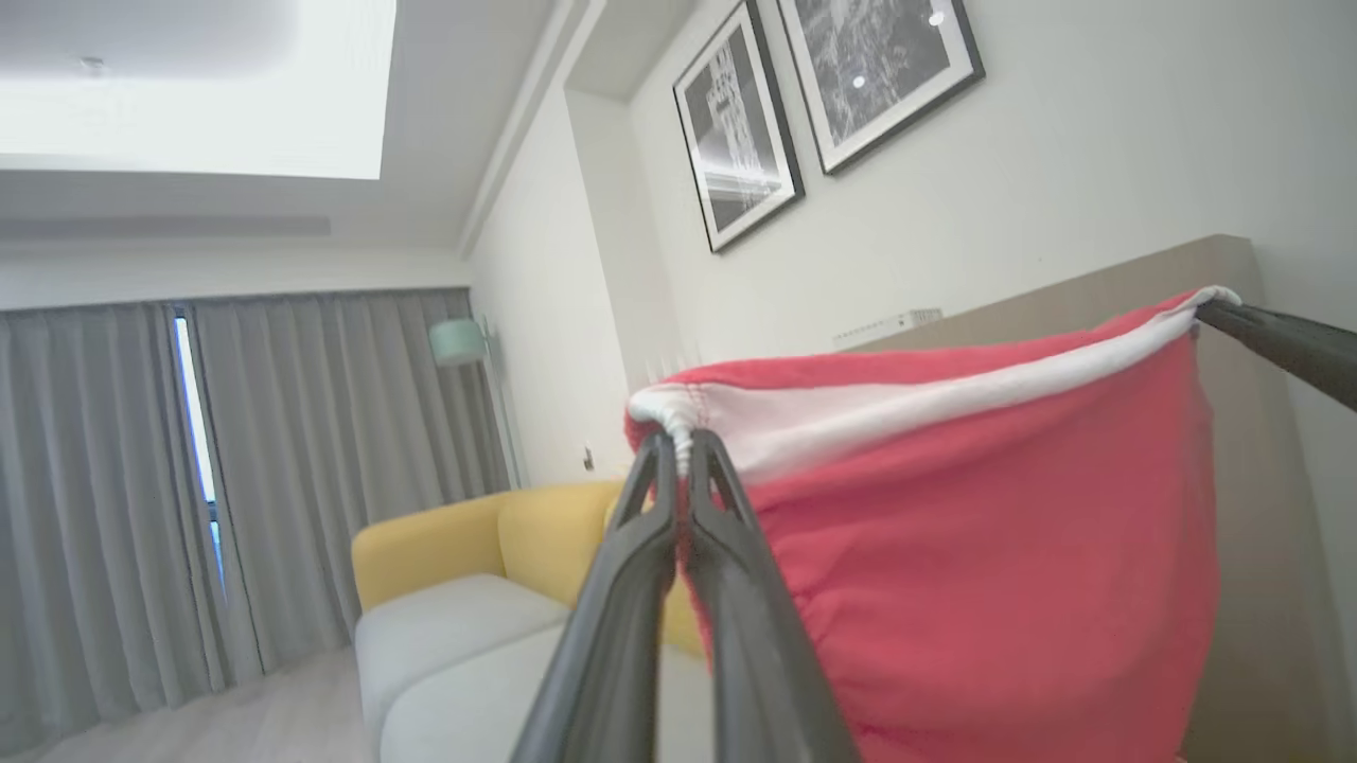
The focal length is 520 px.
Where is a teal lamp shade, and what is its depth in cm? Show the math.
Location: (454, 337)
Edge pixels: (432, 347), (483, 336)
Size in the image = sqrt((483 - 432)^2 + (347 - 336)^2) = 52 px
Physical size ≈ 27.8 cm
Distance from the camera = focal length * physical size / size in the image = 520 * 27.8 / 52 = 278.0 cm
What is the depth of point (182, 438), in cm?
262.9
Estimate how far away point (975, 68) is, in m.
1.011
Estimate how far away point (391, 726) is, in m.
1.044
